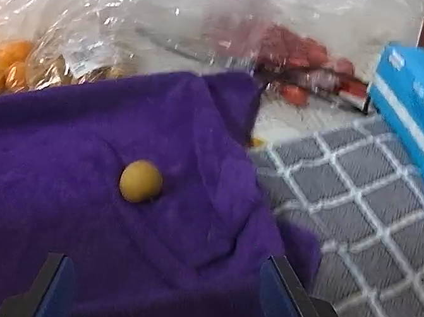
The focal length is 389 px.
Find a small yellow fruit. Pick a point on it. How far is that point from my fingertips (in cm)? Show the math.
Where the fingertips would meet: pixel (169, 270), depth ≈ 12.9 cm
Small yellow fruit: pixel (140, 180), depth ≈ 24.8 cm
Ahead = object depth - fingertip depth = 24.8 - 12.9 = 11.9 cm
Right of the fingertips ≈ -1.7 cm
Down from the fingertips ≈ -2.6 cm
Straight-line distance = √(ahead² + right² + down²) = √(11.9² + (-1.7)² + (-2.6)²) = 12.3 cm
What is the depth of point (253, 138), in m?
0.314
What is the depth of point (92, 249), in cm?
23.2
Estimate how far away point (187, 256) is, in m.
0.224
